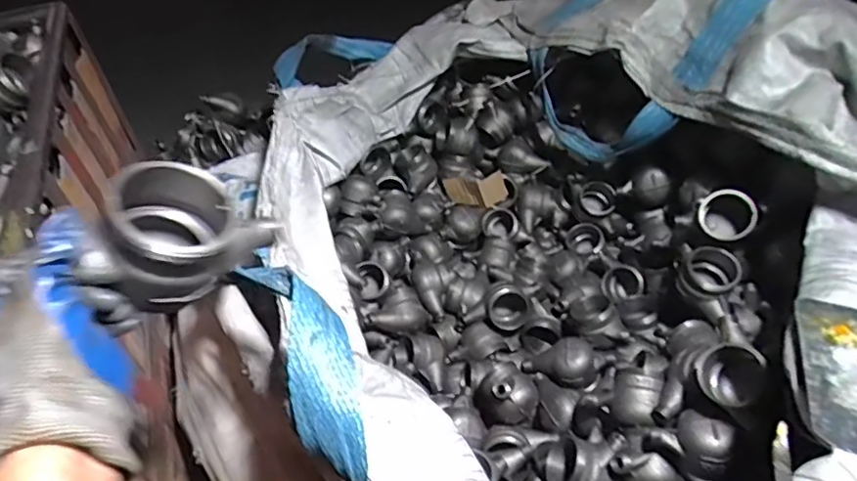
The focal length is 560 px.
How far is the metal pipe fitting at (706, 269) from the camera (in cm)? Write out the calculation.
Opposite edges: (677, 272), (743, 272)
Real size ≈ 10.7 cm
Size in pixels = 743 − 677 = 66 px
Depth = focal length × real size ÷ size in pixels = 560 × 10.7 ÷ 66 = 90.8 cm
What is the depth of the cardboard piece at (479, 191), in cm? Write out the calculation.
Opposite edges: (447, 195), (506, 187)
Real size ≈ 13.9 cm
Size in pixels = √((506 − 447)² + (195 − 187)²) = 60 px
Depth = focal length × real size ÷ size in pixels = 560 × 13.9 ÷ 60 = 129.7 cm
